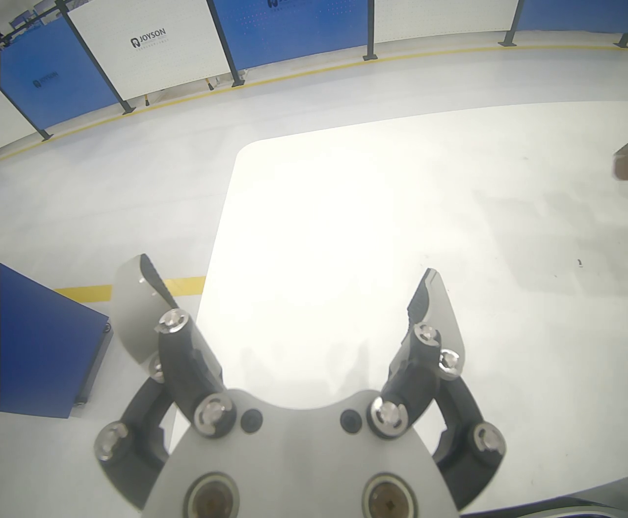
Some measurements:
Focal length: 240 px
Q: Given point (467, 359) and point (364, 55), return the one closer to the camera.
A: Point (467, 359)
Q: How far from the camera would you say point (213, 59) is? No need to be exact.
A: ~8ft
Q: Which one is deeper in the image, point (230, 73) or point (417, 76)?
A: Point (230, 73)
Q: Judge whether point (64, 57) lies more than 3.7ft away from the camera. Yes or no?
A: Yes
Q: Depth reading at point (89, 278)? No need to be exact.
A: ~4ft
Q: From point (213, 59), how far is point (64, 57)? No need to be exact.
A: ~6ft
